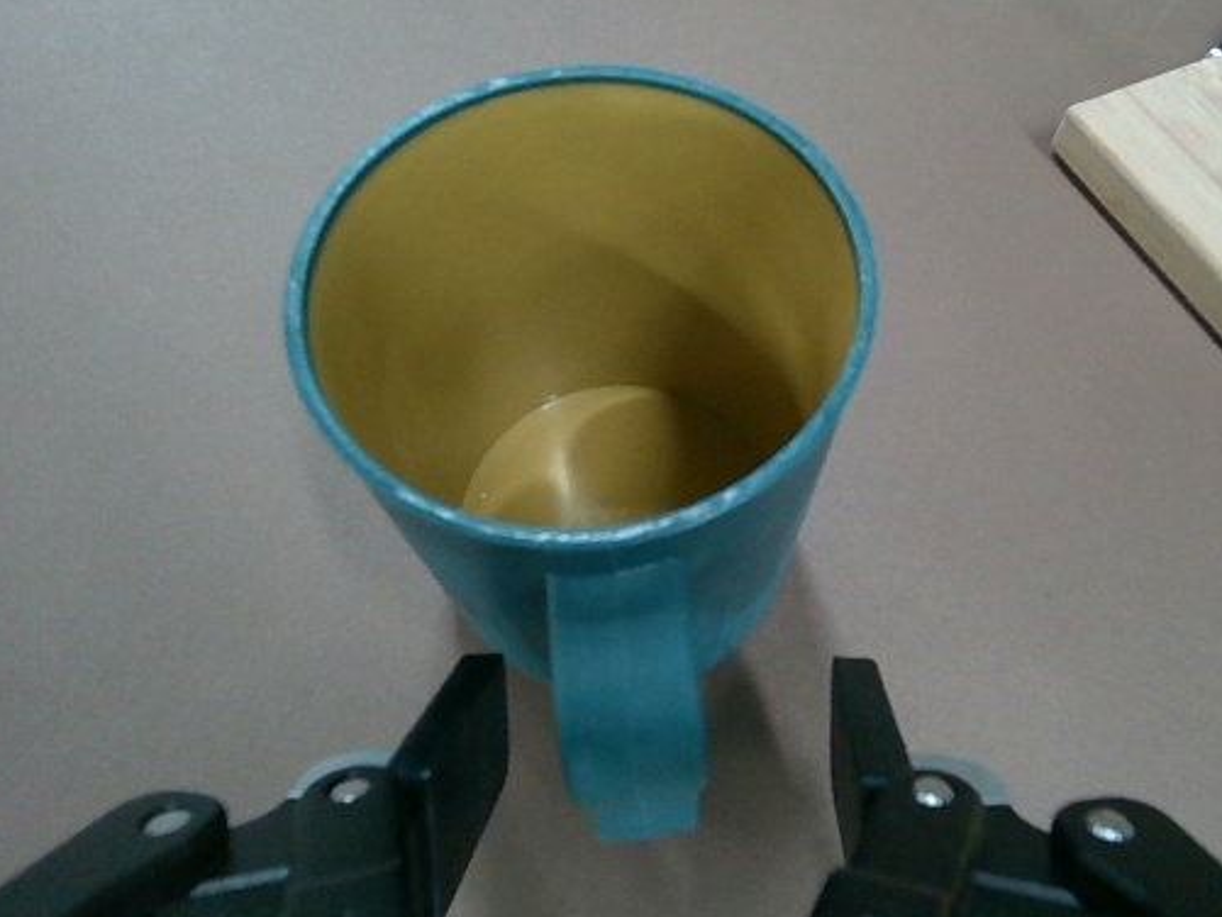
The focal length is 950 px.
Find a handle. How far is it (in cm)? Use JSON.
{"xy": [623, 657], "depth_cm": 11.6}
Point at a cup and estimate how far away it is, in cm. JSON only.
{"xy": [579, 310], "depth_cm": 20.2}
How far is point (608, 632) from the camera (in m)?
0.117
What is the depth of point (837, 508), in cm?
22.2
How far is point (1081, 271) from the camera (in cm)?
26.3
